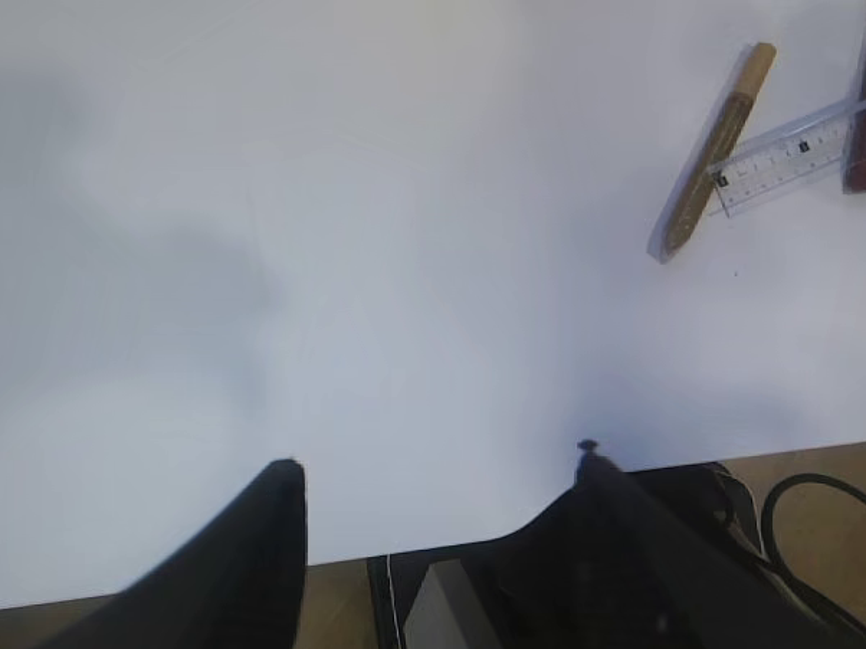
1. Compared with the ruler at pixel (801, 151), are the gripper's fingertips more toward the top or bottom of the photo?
bottom
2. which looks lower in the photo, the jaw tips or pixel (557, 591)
pixel (557, 591)
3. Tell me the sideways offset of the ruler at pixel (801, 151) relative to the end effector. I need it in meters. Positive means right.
+0.202
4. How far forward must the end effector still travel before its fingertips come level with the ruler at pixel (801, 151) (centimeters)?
29.8
